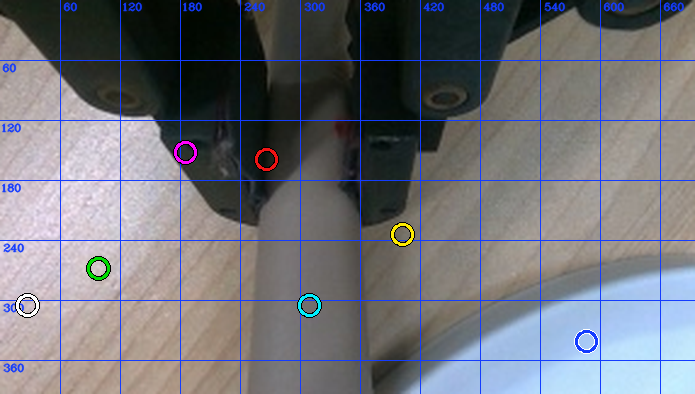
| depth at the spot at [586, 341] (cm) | 10.9 |
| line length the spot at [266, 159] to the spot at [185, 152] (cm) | 1.7 |
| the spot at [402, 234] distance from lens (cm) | 11.5 |
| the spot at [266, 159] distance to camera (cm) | 9.0 |
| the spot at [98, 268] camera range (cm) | 11.2 |
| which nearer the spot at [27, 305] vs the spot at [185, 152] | spot at [185, 152] |
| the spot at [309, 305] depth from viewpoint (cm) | 7.6 |
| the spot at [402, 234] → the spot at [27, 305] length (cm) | 8.0 |
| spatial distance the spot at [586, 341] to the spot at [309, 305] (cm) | 6.7 |
